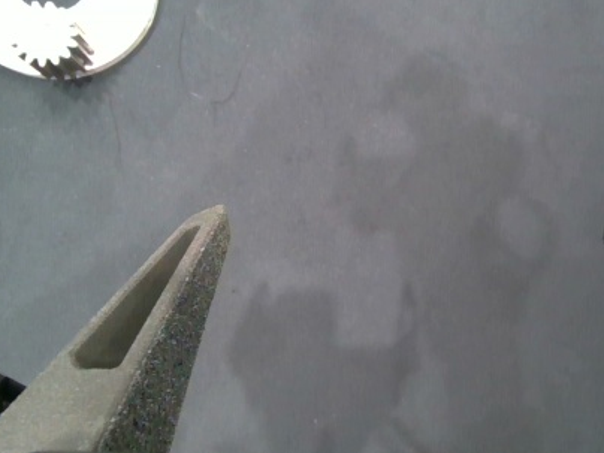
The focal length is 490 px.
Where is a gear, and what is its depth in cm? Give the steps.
Position in the image: (56, 50)
Edge pixels: (33, 68), (70, 21)
Span in pixels = √((70 - 33)² + (68 - 21)²) = 60 px
True span ≈ 4.0 cm
Distance = focal length × true span / span in pixels = 490 × 4.0 / 60 = 32.7 cm
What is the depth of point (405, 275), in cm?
35.8
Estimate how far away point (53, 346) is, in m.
0.323
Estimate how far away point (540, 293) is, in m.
0.371
